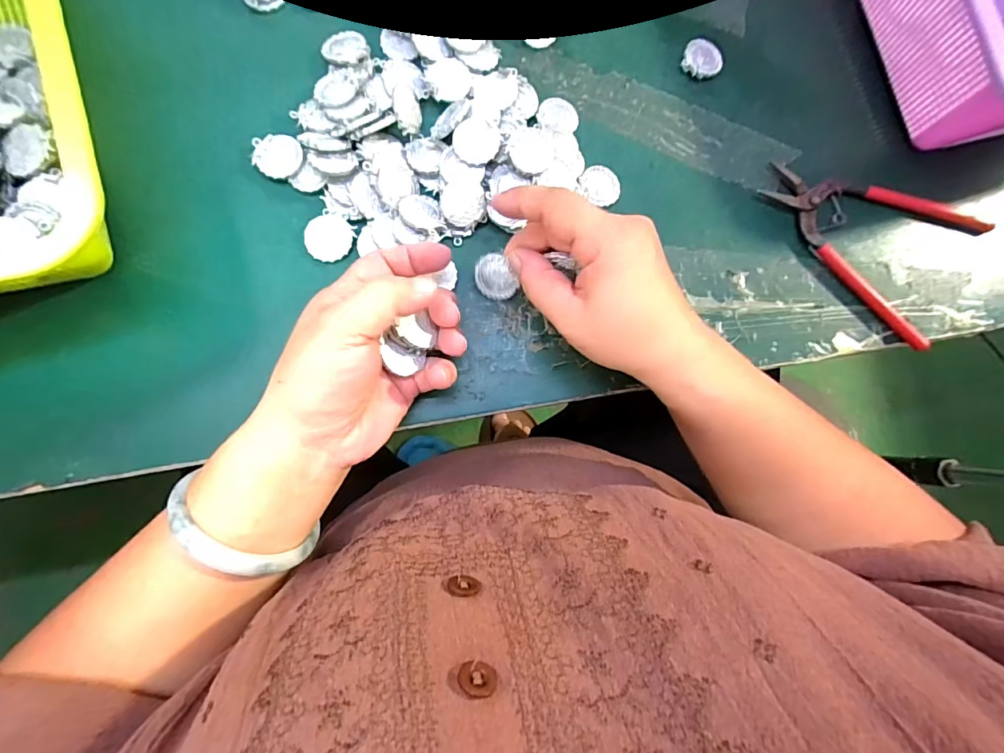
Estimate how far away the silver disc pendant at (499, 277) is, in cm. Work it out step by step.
Opposite edges: (496, 252), (496, 301)
Actual size across the line of sight: about 2.9 cm
Size in the image = 301 - 252 = 49 px
Focal length: about 460 px
Distance from the camera = focal length * actual size / size in the image = 460 * 2.9 / 49 = 27.2 cm
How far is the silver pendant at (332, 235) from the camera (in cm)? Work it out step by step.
Opposite edges: (303, 235), (355, 235)
Actual size across the line of sight: about 3.1 cm
Size in the image = 355 - 303 = 52 px
Distance from the camera = focal length * actual size / size in the image = 460 * 3.1 / 52 = 27.4 cm
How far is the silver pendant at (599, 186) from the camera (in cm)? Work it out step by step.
Opposite edges: (577, 186), (620, 186)
Actual size across the line of sight: about 2.8 cm
Size in the image = 620 - 577 = 43 px
Distance from the camera = focal length * actual size / size in the image = 460 * 2.8 / 43 = 30.0 cm
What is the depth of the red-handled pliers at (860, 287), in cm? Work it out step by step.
Opposite edges: (770, 163), (928, 348)
Actual size across the line of sight: about 16.5 cm
Size in the image = sqrt((928 - 770)^2 + (348 - 163)^2) = 243 px
Distance from the camera = focal length * actual size / size in the image = 460 * 16.5 / 243 = 31.2 cm
